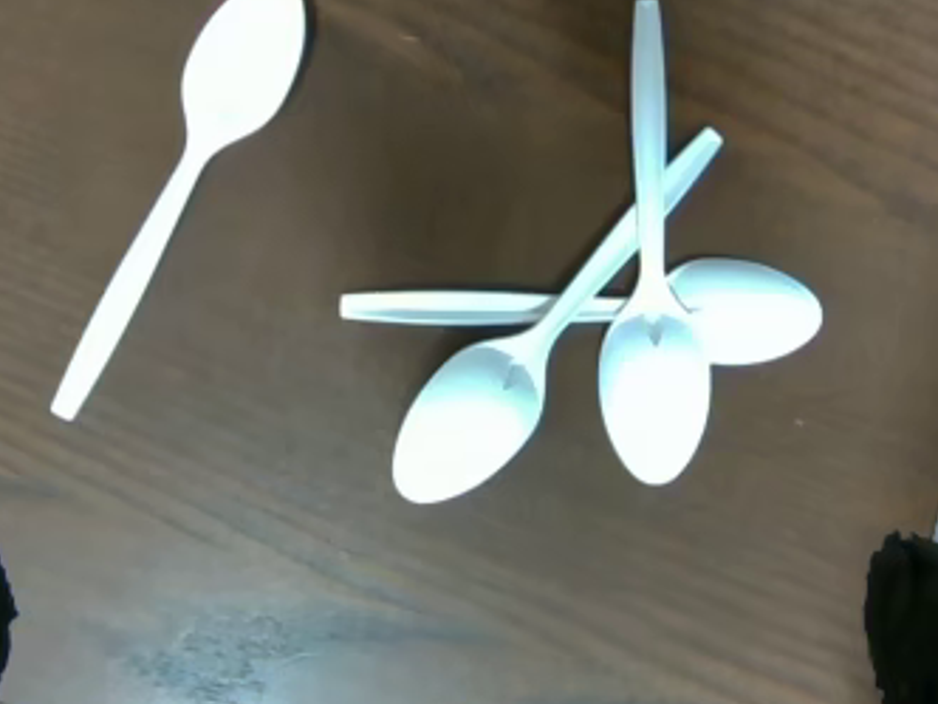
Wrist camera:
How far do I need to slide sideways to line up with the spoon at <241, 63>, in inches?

2.6 inches left.

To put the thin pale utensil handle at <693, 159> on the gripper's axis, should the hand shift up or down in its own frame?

Down.

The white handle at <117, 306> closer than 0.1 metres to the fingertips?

No.

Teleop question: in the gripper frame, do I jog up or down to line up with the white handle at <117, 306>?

Down.

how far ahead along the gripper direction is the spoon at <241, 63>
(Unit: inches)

9.8 inches.

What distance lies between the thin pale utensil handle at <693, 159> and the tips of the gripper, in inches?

10.4 inches.

